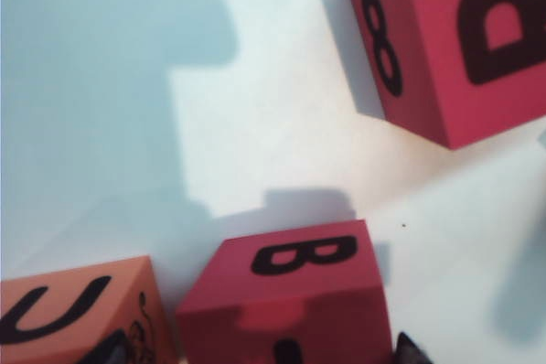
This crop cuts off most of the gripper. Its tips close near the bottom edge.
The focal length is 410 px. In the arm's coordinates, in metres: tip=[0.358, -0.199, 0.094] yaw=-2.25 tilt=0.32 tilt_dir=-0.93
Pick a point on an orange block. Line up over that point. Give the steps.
Orange block: at (66, 319)
Spot straight below the gripper: (259, 347)
Gap right in the image ~ -0.052 m
Gap up in the image ~ -0.005 m (measured in the arm's xy plane; from this camera angle, the point appears above the landing spot)
Image right, in the arm's axes = (cos(yaw), sin(yaw)) = (cos(-2.25), sin(-2.25)) = (-0.628, -0.778)
Image up, in the arm's axes = (-sin(yaw), cos(yaw)) = (0.778, -0.628)
Move = gap right * image right + gap up * image up = -0.052 * (-0.628, -0.778) + (-0.005) * (0.778, -0.628) = (0.029, 0.044) m
Target = tip + move = (0.358, -0.199) + (0.029, 0.044) = (0.387, -0.155) m
Length of the move = sqrt(0.029**2 + 0.044**2) = 0.053 m
Lined up already (within 0.02 m)? 0.053 >= 0.02, so no
